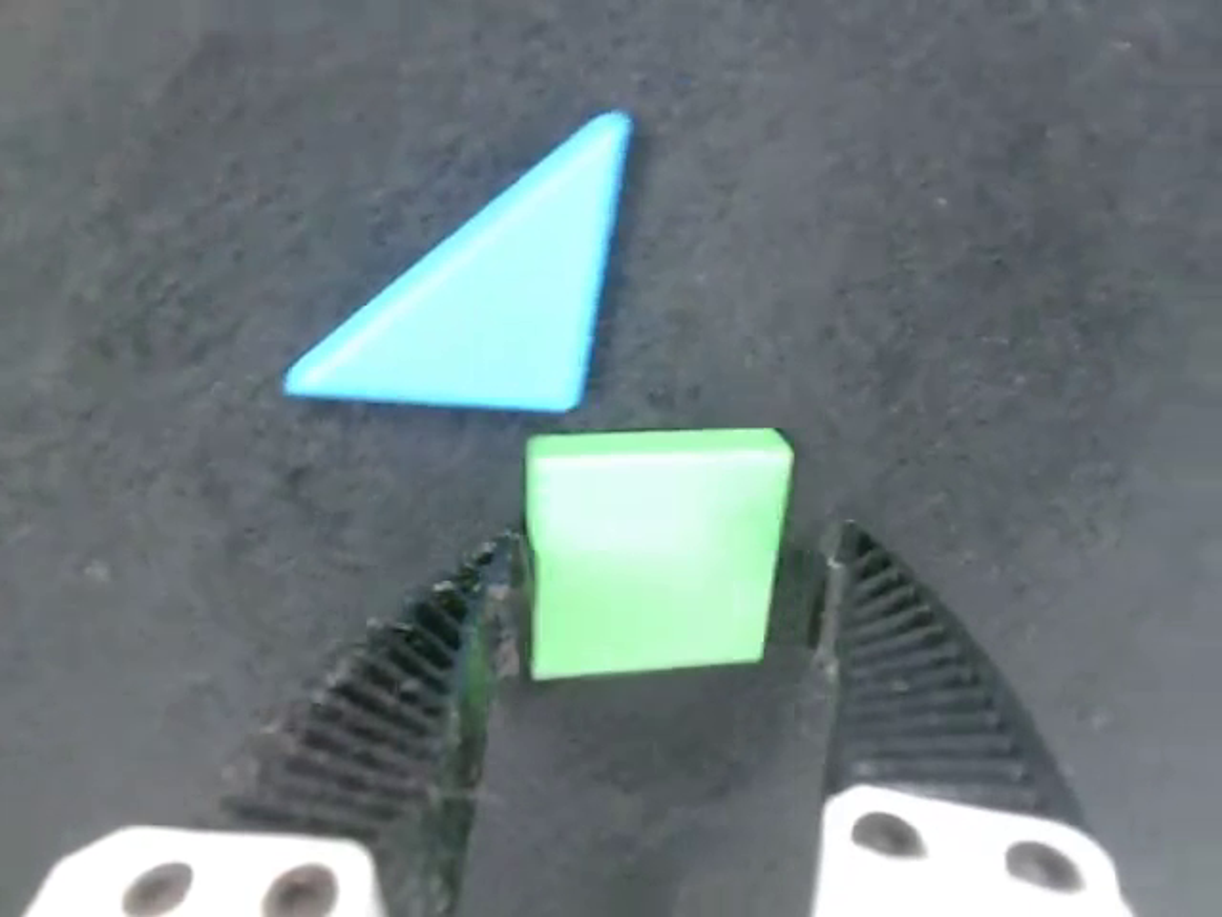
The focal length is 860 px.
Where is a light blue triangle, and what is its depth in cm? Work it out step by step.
Pixel: (485, 325)
Edge pixels: (446, 240), (578, 402)
Apparent size = sqrt((578 - 446)^2 + (402 - 240)^2) = 209 px
Real size: about 2.5 cm
Distance = focal length * real size / apparent size = 860 * 2.5 / 209 = 10.3 cm
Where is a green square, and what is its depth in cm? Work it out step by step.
Pixel: (655, 526)
Edge pixels: (534, 557), (778, 547)
Apparent size = sqrt((778 - 534)^2 + (557 - 547)^2) = 244 px
Real size: about 3.5 cm
Distance = focal length * real size / apparent size = 860 * 3.5 / 244 = 12.3 cm
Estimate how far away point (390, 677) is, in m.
0.096
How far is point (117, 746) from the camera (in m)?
0.126
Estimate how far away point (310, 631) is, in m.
0.125
